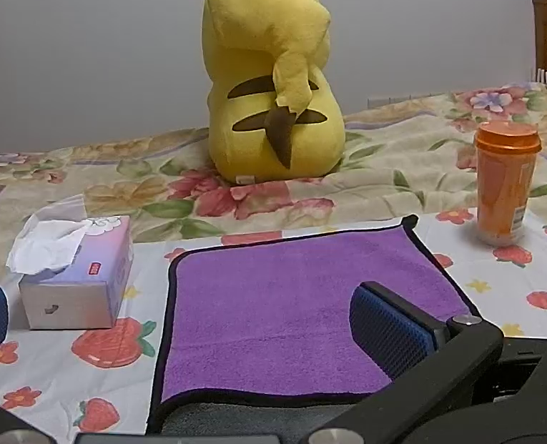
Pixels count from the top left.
Prompt: checking depth order, point 260,179 or point 122,72 nearer the camera?
Options: point 260,179 | point 122,72
Response: point 260,179

Prompt: For this image, is point 76,91 less than 100cm away from the camera?
Options: Yes | No
Response: No

Prompt: Which is closest to the camera between point 53,330 and point 207,222?
Options: point 207,222 | point 53,330
Response: point 53,330

